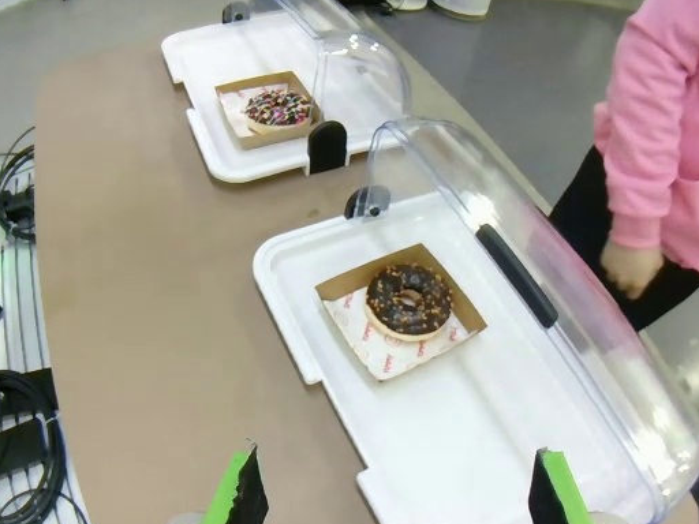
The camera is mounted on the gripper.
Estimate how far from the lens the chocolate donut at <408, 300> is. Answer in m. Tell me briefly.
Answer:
About 0.525 metres from the camera.
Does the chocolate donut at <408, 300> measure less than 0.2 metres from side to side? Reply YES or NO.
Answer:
YES
